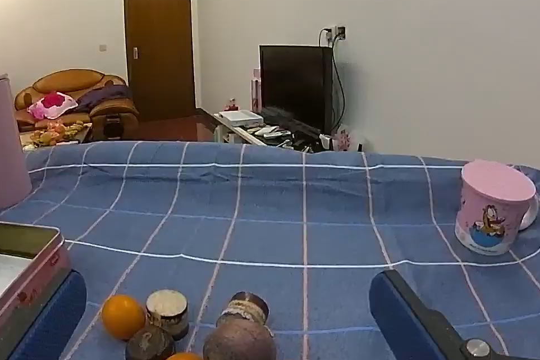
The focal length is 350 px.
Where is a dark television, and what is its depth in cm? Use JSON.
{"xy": [295, 75], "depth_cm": 183.0}
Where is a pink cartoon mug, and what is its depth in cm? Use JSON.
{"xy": [498, 194], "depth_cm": 28.7}
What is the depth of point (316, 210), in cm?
43.5
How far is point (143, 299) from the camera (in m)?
0.294
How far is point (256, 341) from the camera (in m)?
0.196
